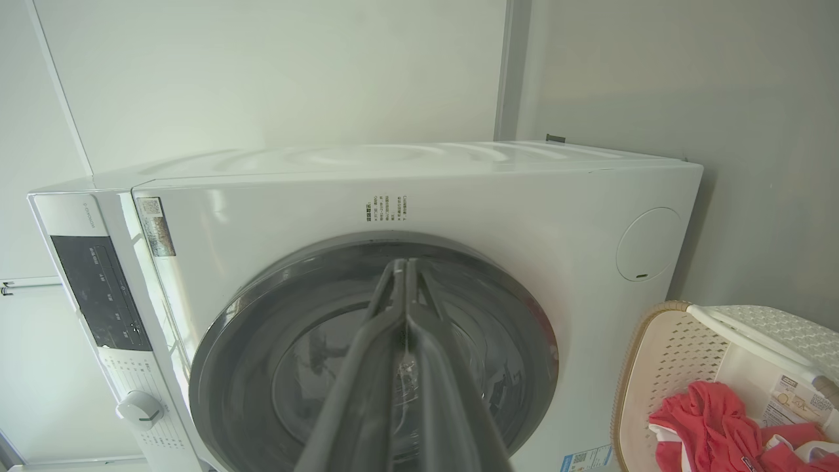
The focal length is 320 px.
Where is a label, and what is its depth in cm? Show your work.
Position in the image: (385, 208)
Opposite edges: (365, 207), (408, 207)
Apparent size = 408 - 365 = 43 px
True size ≈ 4.7 cm
Depth = focal length * true size / apparent size = 320 * 4.7 / 43 = 35.0 cm
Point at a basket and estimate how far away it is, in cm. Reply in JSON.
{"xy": [747, 336], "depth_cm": 28.8}
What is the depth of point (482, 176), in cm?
36.4
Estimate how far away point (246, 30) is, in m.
0.74
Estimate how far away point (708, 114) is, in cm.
42.8
